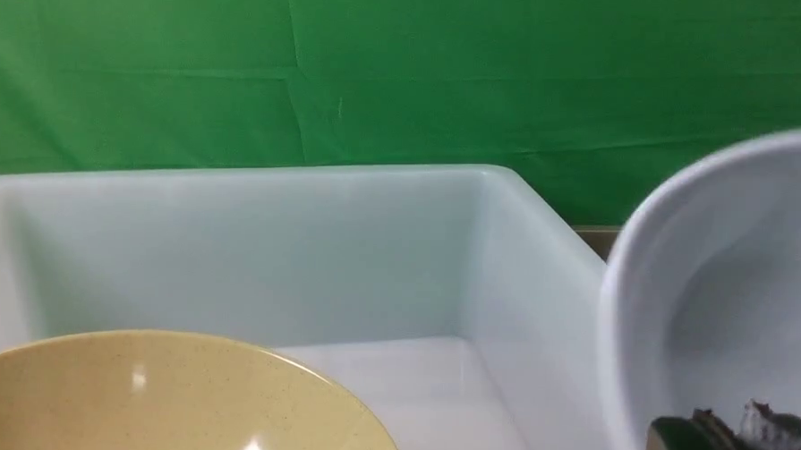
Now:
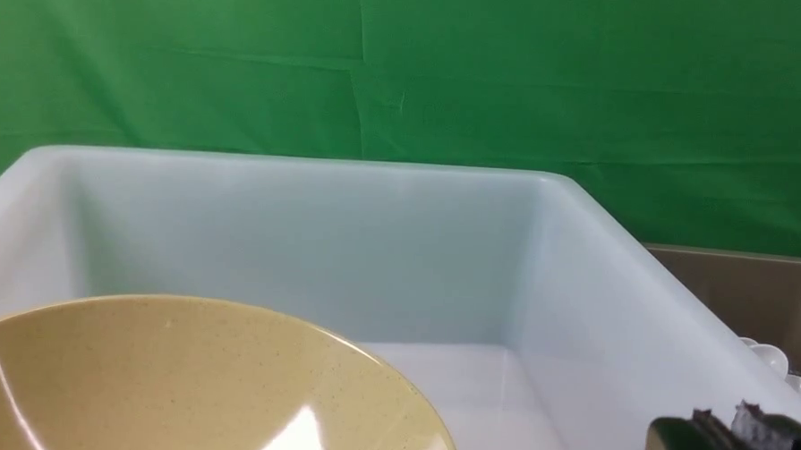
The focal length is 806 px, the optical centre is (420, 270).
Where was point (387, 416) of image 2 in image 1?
[338, 434]
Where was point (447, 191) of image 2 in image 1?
[391, 192]
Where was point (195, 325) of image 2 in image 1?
[143, 358]
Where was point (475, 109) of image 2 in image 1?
[413, 108]
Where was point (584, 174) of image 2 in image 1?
[525, 163]
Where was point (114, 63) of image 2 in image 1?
[45, 89]
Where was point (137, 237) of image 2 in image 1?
[85, 262]
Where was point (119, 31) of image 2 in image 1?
[47, 56]
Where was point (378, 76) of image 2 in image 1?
[313, 82]
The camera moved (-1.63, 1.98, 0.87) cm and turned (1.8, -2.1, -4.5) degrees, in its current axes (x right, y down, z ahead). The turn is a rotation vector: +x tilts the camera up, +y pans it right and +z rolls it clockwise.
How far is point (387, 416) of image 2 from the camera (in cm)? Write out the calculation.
In image 1: (338, 434)
Lens distortion: small
Corrected for the turn = (338, 434) rotated by (-1.8, 2.1, 4.5) degrees = (354, 454)
Parallax in y = 454 − 416 = 38 px
Pixels from centre = 454 − 270 = 184 px
Depth = (focal length × move down − pixels from centre × move ahead) / parallax = (806 × 1.98 − 184 × 0.87) / 38 = (1595.88 − 160.08) / 38 = 1435.8 / 38 = 37.8 cm
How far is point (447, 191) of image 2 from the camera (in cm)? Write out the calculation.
In image 1: (391, 192)
Lens distortion: small
Corrected for the turn = (391, 192) rotated by (-1.8, 2.1, 4.5) degrees = (426, 217)
Parallax in y = 217 − 191 = 26 px
Pixels from centre = 217 − 270 = -53 px
Depth = (focal length × move down − pixels from centre × move ahead) / parallax = (806 × 1.98 − (-53) × 0.87) / 26 = (1595.88 − (-46.11)) / 26 = 1641.99 / 26 = 63.2 cm
